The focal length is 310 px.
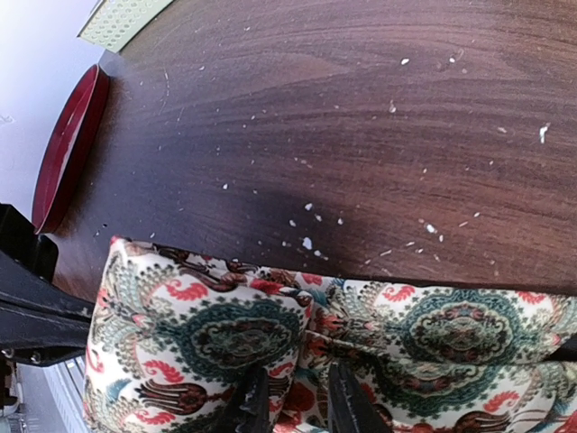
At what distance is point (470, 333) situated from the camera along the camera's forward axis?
0.268ft

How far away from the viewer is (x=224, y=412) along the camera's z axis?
0.211 ft

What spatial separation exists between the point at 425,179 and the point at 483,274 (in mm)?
39

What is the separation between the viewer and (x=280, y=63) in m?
0.162

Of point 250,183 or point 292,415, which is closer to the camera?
point 292,415

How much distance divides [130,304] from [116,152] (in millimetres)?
256

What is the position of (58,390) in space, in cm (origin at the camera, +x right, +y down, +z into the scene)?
(-29.4, 22.0, 26.1)

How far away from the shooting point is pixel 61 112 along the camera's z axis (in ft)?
1.526

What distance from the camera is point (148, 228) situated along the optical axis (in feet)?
0.648

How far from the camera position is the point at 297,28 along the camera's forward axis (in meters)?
0.163

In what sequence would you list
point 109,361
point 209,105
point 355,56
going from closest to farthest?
point 109,361 → point 355,56 → point 209,105

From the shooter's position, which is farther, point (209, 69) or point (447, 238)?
point (209, 69)

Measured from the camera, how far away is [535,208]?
7.9 centimetres

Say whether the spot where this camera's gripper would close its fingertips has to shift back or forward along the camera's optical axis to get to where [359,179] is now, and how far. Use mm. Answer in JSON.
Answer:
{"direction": "forward", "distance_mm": 26}

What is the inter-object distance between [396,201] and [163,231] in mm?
145

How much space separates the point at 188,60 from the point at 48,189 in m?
0.457

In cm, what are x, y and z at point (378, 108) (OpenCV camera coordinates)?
(3.6, -4.5, 12.1)

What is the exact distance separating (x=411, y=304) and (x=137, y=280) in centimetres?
8.5

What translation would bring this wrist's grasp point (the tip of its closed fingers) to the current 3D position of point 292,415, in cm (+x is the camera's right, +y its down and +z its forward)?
(-0.2, 2.6, 1.3)

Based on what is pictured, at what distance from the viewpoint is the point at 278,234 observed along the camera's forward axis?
0.440 feet

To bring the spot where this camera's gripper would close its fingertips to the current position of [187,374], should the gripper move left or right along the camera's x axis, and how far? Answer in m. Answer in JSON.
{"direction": "left", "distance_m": 0.030}

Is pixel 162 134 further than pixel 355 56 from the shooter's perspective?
Yes

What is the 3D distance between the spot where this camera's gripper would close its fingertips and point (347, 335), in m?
0.025

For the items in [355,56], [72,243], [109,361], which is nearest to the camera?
[109,361]

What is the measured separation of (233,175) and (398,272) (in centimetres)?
9.9

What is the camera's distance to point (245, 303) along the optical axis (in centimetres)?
8.5

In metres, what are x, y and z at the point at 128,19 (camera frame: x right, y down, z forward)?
(-0.239, -0.283, 0.339)
